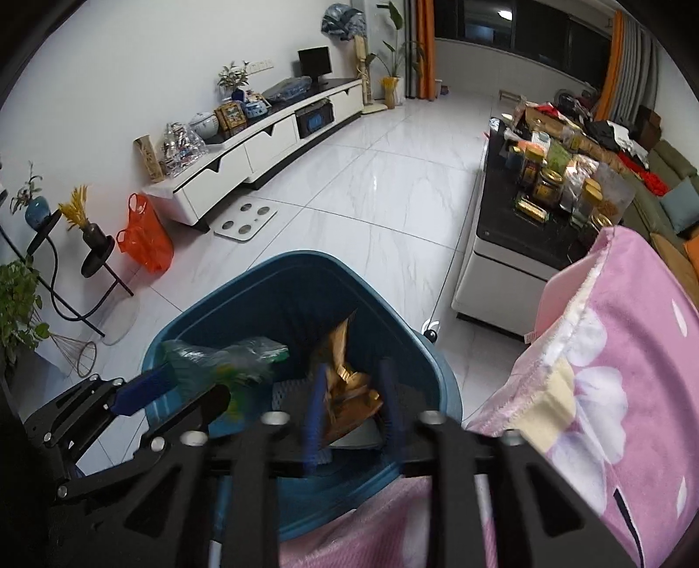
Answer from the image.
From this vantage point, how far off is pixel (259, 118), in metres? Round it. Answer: 1.31 m
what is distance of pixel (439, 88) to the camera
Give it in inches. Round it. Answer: 105 in
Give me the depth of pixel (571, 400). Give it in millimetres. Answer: 89 mm
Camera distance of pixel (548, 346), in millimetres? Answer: 109 mm
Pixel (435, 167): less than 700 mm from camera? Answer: no
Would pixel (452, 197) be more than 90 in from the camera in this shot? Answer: no
